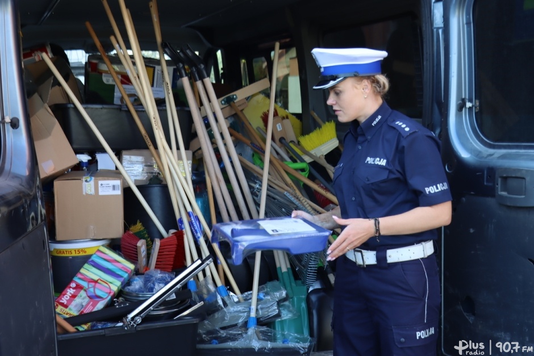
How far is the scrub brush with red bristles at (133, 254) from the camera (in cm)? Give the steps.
Edges: (134, 234), (138, 272)
Real span parallel to the image plane ≈ 20.1 cm
Span in pixels = sqrt((138 - 134)^2 + (272 - 234)^2) = 38 px
Focal length ≈ 590 px
Depth = focal length * real span / span in pixels = 590 * 20.1 / 38 = 312.1 cm
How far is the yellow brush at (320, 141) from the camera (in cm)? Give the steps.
Edges: (301, 154), (336, 134)
Real span parallel to the image plane ≈ 28.6 cm
Span in pixels = sqrt((336 - 301)^2 + (154 - 134)^2) = 40 px
Depth = focal length * real span / span in pixels = 590 * 28.6 / 40 = 421.9 cm
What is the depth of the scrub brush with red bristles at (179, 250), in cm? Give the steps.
Edges: (177, 230), (178, 269)
Real span parallel to the image plane ≈ 21.8 cm
Span in pixels = sqrt((178 - 177)^2 + (269 - 230)^2) = 39 px
Depth = focal length * real span / span in pixels = 590 * 21.8 / 39 = 329.8 cm
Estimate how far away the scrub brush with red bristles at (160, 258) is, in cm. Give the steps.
Edges: (172, 234), (164, 271)
Real span parallel to the image plane ≈ 20.3 cm
Span in pixels = sqrt((172 - 164)^2 + (271 - 234)^2) = 38 px
Depth = focal length * real span / span in pixels = 590 * 20.3 / 38 = 315.2 cm
